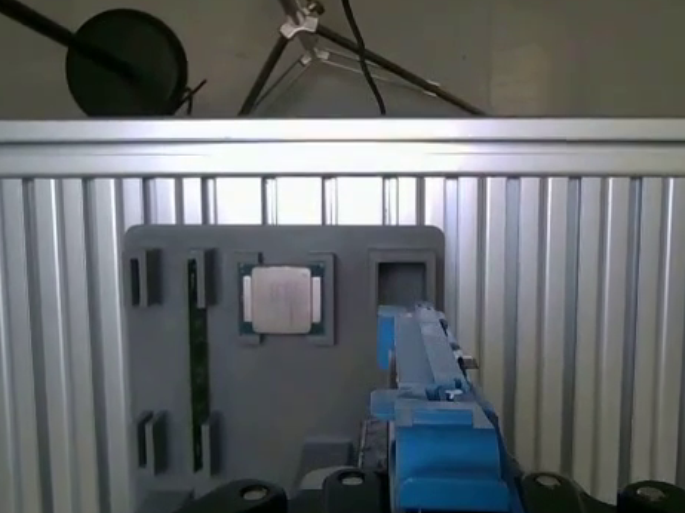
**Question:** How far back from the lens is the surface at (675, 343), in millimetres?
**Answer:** 373 millimetres.

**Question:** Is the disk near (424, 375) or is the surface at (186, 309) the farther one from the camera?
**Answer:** The surface at (186, 309).

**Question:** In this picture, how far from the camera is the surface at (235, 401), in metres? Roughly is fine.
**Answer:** 0.38 metres.

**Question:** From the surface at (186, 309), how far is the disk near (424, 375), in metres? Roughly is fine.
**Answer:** 0.23 metres.

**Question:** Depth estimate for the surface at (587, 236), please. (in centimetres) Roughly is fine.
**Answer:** 37 centimetres.

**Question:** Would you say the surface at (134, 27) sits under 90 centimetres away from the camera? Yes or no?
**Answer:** No.

